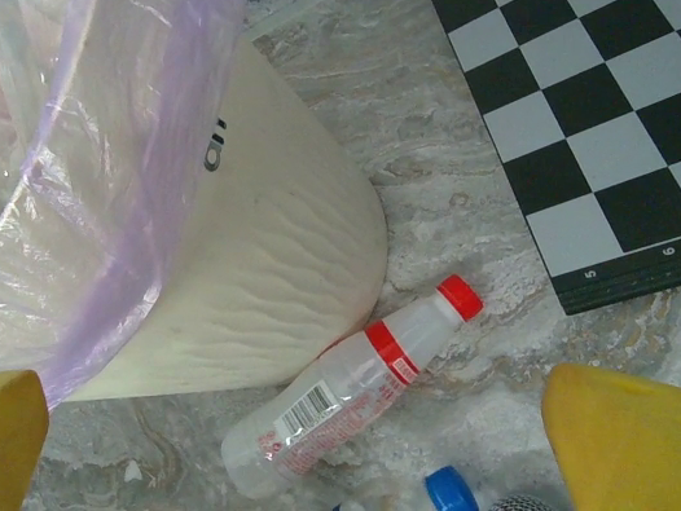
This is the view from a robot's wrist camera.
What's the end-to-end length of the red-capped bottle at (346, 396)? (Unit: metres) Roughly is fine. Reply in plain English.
The overall length of the red-capped bottle at (346, 396) works out to 0.21 m.

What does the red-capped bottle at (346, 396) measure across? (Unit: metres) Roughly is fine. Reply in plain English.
The red-capped bottle at (346, 396) is roughly 0.05 m across.

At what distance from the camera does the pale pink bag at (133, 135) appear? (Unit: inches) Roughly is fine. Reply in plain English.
From the lens, the pale pink bag at (133, 135) is about 6 in away.

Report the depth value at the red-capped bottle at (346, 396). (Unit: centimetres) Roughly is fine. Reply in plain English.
The z-distance from the camera to the red-capped bottle at (346, 396) is 32 cm.

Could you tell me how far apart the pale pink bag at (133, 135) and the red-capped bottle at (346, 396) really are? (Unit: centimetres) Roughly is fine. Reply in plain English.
The actual distance between the pale pink bag at (133, 135) and the red-capped bottle at (346, 396) is close to 24 cm.

